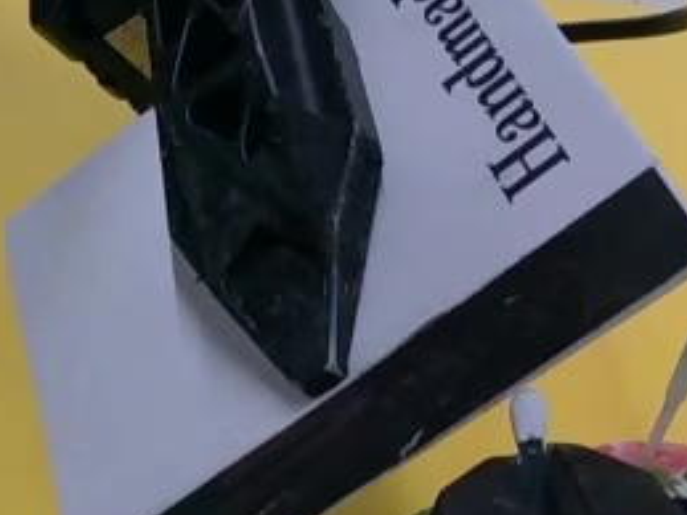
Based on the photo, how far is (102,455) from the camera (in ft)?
0.428

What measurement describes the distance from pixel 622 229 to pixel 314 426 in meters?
0.041

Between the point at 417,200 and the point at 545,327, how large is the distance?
0.024 m

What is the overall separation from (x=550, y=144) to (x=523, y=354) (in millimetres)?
26

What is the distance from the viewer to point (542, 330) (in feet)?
0.358

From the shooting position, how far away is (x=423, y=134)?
0.423ft

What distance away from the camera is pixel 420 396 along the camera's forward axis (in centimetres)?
11.3

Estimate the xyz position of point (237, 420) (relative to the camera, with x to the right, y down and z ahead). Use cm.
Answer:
(-1.2, 1.9, 12.3)

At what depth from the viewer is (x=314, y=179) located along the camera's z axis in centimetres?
12.1

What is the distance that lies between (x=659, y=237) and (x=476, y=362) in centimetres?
2.4

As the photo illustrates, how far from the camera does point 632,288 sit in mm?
106

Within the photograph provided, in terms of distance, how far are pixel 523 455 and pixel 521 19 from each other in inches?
2.35

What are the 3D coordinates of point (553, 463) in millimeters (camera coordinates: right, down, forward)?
(20, 19, 94)

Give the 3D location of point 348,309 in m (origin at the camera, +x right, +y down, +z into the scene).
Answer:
(0.001, 0.006, 0.120)

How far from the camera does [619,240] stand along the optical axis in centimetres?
10.9

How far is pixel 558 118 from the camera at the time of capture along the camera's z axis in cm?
12.1

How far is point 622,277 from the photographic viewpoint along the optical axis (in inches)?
4.21

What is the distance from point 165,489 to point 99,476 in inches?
0.42
